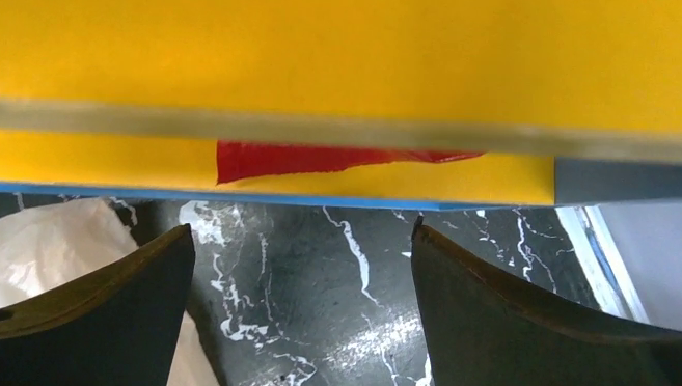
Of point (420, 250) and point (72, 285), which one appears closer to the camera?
point (72, 285)

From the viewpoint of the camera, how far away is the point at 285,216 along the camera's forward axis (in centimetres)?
31.1

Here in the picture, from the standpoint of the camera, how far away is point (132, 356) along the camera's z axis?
0.10m

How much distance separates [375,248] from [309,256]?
4.6cm

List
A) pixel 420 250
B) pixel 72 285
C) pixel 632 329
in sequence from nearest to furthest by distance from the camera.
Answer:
pixel 632 329 < pixel 72 285 < pixel 420 250

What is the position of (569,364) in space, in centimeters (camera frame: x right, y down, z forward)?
(3.1, 2.3, 6.4)

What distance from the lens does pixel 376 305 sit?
1.036 ft

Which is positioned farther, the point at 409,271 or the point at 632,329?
the point at 409,271

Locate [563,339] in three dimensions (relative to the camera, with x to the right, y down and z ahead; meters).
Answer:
(0.031, 0.020, 0.065)

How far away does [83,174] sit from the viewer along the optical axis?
0.503 ft

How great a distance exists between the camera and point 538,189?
0.18m

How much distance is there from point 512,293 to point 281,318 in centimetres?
23.5

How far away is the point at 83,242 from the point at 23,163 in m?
0.07

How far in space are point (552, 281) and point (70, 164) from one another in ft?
1.03

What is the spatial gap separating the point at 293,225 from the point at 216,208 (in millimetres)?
54

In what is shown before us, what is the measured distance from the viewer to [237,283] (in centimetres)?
30.4

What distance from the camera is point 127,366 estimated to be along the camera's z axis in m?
0.09

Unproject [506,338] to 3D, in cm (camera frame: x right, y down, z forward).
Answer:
(2.9, 2.6, 8.2)

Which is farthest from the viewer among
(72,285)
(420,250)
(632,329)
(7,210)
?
(7,210)

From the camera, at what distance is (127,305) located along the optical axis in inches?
3.64

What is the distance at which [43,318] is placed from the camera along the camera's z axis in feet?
0.24

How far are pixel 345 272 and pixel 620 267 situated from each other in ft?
0.66
